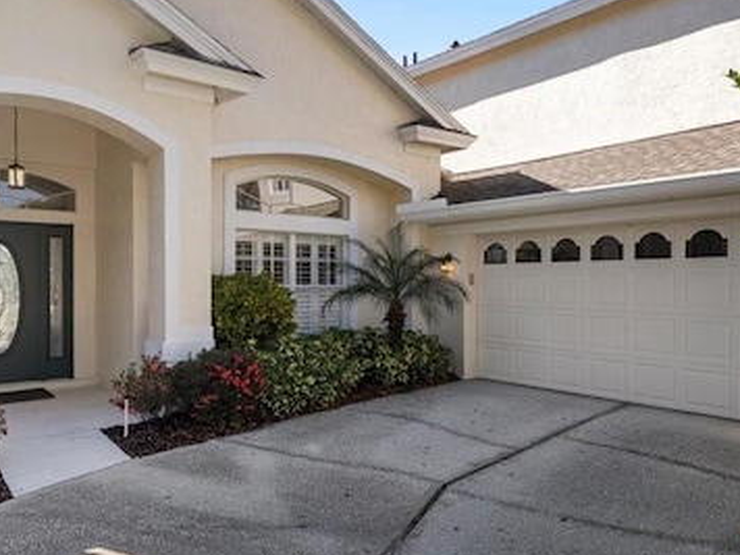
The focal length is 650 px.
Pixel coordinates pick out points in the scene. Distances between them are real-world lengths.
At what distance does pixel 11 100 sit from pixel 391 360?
6456 millimetres

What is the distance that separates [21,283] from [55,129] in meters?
2.56

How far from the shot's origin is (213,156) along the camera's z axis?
952 cm

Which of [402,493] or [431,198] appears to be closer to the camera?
[402,493]

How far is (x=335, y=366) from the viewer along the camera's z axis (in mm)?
9698

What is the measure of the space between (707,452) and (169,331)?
671 centimetres

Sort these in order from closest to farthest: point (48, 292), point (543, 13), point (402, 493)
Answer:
point (402, 493)
point (48, 292)
point (543, 13)

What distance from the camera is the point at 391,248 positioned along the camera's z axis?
39.6 feet

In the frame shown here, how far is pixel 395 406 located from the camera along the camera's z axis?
9.36 metres

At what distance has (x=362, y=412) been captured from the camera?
9.01 metres

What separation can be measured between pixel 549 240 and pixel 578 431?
3670mm

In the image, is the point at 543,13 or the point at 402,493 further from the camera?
the point at 543,13

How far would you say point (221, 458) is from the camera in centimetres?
690

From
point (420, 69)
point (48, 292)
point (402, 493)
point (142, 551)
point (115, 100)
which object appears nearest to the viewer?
point (142, 551)

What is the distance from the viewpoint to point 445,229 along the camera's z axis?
1197cm

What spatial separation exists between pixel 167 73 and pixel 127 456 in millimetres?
4795

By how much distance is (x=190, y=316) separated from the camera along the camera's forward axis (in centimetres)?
887

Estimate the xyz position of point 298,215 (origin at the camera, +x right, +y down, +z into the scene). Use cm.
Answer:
(-122, -107, 1114)

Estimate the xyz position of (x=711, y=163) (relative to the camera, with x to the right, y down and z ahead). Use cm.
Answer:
(468, -156, 869)

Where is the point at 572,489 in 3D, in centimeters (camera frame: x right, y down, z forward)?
(190, 198, 598)

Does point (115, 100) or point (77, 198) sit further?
point (77, 198)

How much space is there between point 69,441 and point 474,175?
9.76 m

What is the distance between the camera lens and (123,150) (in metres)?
10.1
